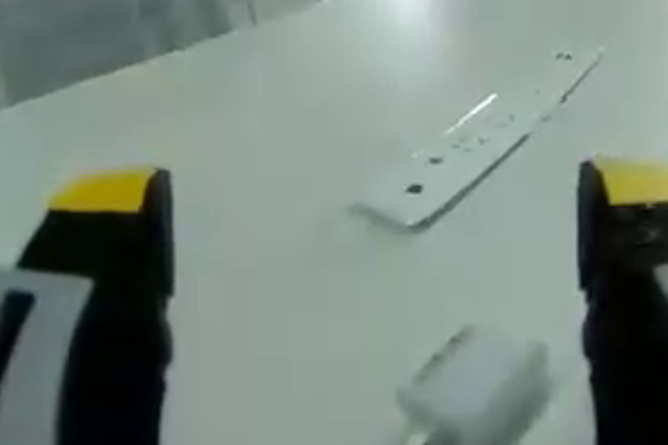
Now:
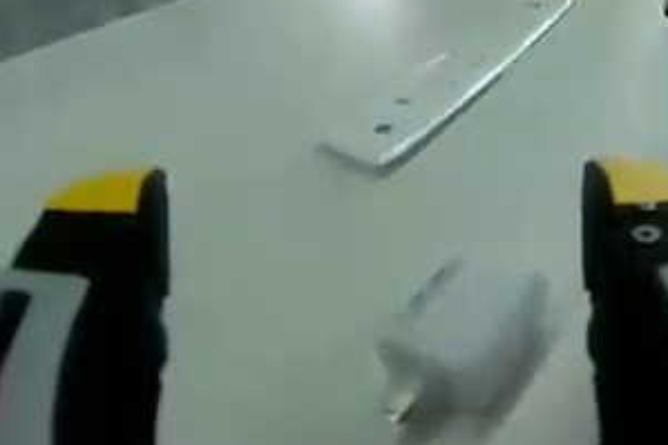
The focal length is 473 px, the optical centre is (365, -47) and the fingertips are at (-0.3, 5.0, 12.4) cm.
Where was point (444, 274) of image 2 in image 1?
[459, 340]
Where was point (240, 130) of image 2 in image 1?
[277, 184]
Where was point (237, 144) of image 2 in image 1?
[274, 198]
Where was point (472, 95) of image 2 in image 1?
[502, 154]
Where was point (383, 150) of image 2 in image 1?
[413, 212]
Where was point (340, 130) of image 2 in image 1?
[372, 190]
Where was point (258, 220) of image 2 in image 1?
[293, 276]
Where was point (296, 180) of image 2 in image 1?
[326, 239]
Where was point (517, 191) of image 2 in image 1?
[534, 255]
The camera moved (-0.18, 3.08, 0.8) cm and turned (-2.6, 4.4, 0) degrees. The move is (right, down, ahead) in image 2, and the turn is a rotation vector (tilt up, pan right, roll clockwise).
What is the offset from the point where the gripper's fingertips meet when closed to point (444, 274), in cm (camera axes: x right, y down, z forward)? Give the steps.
Same point in image 1: (459, 340)
Lens distortion: too large to triangulate
Depth ≈ 12.4 cm
Right of the camera ≈ 2.5 cm
Down from the camera ≈ 10.3 cm
From the fingertips = (right, down, depth) - fingertips = (2.5, 10.3, 12.4) - (-0.3, 5.0, 12.4) = (2.8, 5.3, 0.0) cm
If I closed now, would that point be between the fingertips? no
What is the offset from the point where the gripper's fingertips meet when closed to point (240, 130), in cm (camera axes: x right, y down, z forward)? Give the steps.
Same point in image 1: (277, 184)
Lens distortion: too large to triangulate
Depth ≈ 30.3 cm
Right of the camera ≈ -8.7 cm
Down from the camera ≈ 12.3 cm
From the fingertips = (right, down, depth) - fingertips = (-8.7, 12.3, 30.3) - (-0.3, 5.0, 12.4) = (-8.4, 7.3, 17.9) cm
If I closed now, would that point be between the fingertips? no
